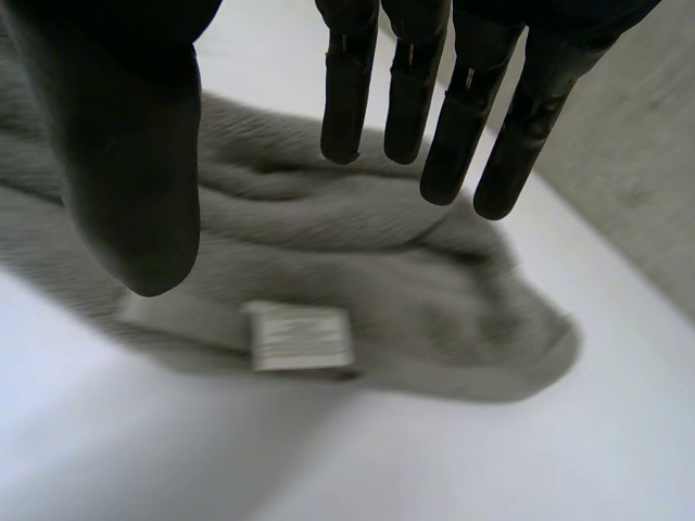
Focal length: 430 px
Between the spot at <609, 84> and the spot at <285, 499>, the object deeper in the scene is the spot at <609, 84>.
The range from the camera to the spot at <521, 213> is 55.8 cm.
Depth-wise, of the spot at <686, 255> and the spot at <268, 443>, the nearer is the spot at <268, 443>.
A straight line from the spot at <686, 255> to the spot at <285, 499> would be 64.1 cm long.
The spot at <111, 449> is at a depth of 18.0 cm.
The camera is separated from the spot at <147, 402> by 19.7 cm.
